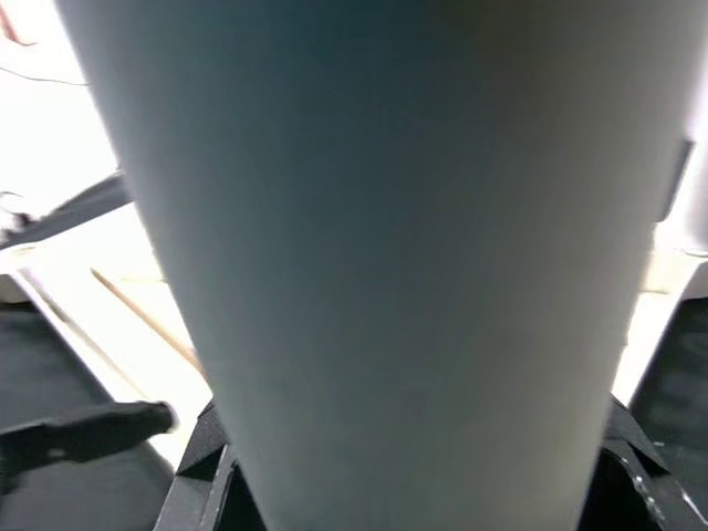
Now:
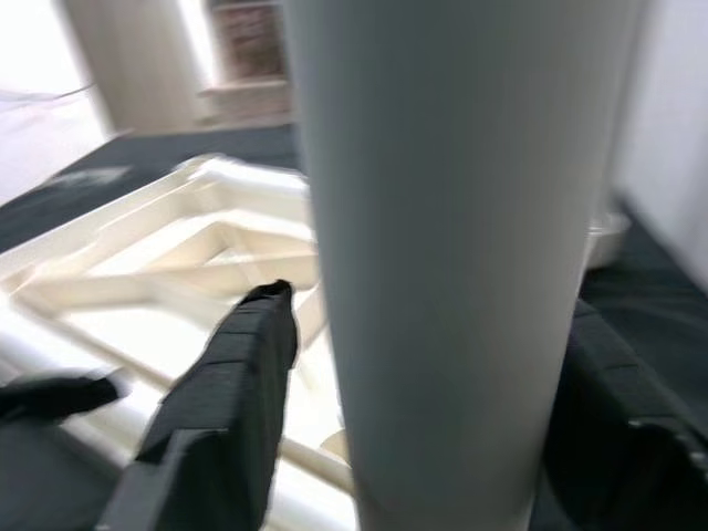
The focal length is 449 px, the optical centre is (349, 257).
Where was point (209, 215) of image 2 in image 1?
hidden
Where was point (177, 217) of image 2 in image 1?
hidden
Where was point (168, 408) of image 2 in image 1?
on the gripper
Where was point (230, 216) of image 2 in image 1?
hidden
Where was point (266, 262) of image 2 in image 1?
hidden
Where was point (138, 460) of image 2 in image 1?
on the gripper
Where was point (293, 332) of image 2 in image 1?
on the gripper
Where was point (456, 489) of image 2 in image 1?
out of view
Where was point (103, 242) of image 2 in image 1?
hidden
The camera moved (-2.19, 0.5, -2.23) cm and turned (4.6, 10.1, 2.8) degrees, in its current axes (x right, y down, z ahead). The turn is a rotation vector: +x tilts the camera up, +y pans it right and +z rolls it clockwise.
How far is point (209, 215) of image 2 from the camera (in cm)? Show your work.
Match in image 1: hidden, so can't triangulate
Depth ~ 51.2 cm
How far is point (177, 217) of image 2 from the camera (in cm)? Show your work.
Match in image 1: hidden, so can't triangulate
Depth ~ 51.0 cm
